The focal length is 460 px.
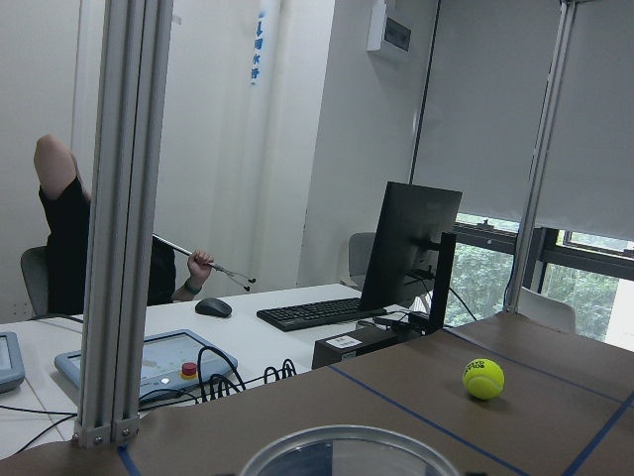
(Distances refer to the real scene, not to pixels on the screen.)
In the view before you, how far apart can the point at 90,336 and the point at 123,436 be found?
5.34 inches

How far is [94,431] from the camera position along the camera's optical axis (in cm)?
52.3

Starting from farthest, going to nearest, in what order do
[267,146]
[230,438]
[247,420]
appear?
[267,146]
[247,420]
[230,438]

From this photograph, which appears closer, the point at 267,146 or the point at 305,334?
the point at 305,334

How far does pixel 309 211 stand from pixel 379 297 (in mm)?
1367

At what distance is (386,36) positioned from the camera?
2547mm

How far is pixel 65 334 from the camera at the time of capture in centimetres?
105.8

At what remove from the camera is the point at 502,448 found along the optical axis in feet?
2.13

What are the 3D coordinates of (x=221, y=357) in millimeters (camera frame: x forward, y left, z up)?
(977, 203, -250)

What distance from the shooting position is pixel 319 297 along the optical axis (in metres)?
1.62

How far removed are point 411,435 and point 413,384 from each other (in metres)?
0.17

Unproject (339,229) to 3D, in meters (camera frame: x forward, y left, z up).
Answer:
(2.629, -0.127, 0.059)

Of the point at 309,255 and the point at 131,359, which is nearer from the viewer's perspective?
the point at 131,359

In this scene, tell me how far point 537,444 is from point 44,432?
0.74 metres

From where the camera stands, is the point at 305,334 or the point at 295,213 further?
the point at 295,213

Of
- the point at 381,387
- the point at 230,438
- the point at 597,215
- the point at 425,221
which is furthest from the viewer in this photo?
the point at 597,215

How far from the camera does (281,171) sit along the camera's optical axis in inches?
100.38

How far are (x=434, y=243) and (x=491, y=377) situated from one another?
1.801 feet

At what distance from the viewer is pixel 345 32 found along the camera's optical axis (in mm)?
2385

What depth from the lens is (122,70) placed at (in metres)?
0.47

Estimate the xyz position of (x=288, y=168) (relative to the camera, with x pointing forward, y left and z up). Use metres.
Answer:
(2.509, 0.155, 0.392)

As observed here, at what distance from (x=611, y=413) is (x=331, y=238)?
187.0cm

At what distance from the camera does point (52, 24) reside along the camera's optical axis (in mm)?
2031
